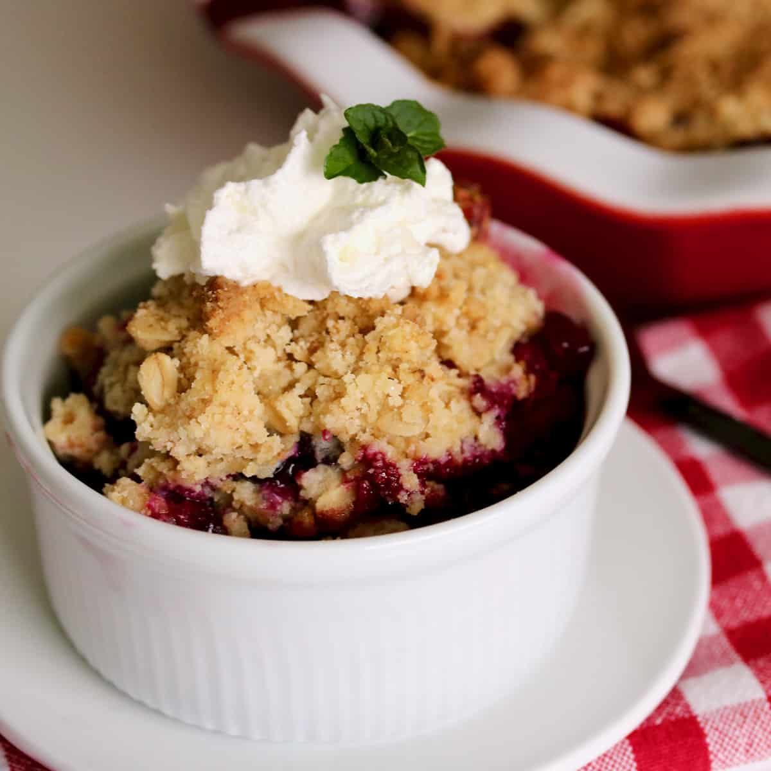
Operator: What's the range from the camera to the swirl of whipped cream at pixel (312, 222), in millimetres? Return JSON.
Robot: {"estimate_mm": 239}
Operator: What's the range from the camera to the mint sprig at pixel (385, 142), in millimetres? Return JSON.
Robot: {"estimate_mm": 237}
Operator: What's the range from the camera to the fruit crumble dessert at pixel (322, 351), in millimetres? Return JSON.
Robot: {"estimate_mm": 236}
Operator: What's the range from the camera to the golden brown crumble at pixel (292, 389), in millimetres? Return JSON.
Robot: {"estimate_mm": 234}
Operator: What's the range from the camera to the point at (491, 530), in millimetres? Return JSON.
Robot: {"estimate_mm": 221}
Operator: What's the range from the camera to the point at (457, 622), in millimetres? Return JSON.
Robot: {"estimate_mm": 230}
